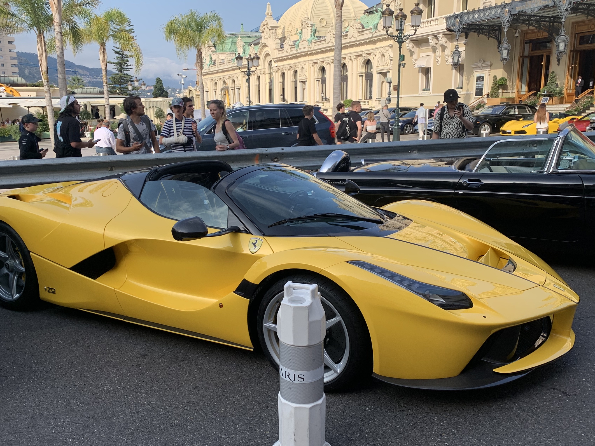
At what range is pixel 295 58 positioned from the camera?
250 feet

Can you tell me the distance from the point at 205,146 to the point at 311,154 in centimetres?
420

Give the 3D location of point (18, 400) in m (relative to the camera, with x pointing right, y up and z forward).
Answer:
(-1.49, -0.95, 2.79)

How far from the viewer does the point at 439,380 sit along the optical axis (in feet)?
8.33

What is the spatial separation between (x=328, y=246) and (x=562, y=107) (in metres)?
31.4

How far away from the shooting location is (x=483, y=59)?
3768 centimetres

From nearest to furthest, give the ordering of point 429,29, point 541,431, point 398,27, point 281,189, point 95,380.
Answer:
point 541,431 < point 95,380 < point 281,189 < point 398,27 < point 429,29

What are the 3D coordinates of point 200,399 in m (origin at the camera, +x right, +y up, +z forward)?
(-0.51, -0.93, 2.79)

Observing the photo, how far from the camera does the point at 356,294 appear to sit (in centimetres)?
260

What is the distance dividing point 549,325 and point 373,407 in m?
1.04

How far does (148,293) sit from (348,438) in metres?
1.61

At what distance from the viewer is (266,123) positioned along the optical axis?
38.8ft

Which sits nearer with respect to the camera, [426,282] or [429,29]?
[426,282]

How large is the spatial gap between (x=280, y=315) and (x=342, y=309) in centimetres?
65

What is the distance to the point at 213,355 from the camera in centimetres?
331

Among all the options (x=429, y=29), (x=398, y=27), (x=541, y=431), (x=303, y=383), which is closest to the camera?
(x=303, y=383)

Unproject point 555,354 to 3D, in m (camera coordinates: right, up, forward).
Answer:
(1.29, -0.66, 2.72)

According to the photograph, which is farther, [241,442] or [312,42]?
[312,42]

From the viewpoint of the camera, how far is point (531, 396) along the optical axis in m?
2.76

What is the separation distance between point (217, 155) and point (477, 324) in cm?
459

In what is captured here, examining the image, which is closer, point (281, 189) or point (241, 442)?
point (241, 442)

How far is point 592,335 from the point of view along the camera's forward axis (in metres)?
3.50

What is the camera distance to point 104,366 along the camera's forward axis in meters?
3.18
